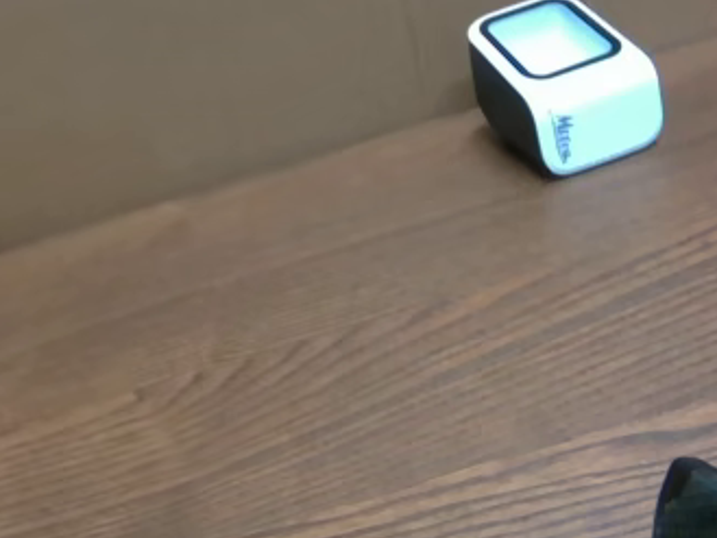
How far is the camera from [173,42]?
0.56m

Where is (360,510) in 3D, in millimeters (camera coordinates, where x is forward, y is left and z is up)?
(302, 0, -101)

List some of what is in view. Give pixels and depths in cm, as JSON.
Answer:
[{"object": "cardboard wall", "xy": [11, 27], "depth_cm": 53.3}]

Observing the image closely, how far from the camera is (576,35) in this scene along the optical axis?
0.51m

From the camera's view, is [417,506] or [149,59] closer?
[417,506]

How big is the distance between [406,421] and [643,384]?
10.6 cm

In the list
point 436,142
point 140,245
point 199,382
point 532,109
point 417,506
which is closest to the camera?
point 417,506

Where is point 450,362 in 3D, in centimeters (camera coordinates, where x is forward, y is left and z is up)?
(36.6, -4.5, -4.7)

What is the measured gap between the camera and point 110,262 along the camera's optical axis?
0.54 m

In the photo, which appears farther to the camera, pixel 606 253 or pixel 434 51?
pixel 434 51

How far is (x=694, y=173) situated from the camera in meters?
0.47

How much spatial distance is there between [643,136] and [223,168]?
0.34 meters

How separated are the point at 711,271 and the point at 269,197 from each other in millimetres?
323

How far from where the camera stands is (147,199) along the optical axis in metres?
0.63

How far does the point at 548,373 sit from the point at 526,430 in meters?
0.04

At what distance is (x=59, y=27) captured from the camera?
54.0cm

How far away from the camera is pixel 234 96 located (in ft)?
1.95

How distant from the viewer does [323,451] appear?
33.2 cm
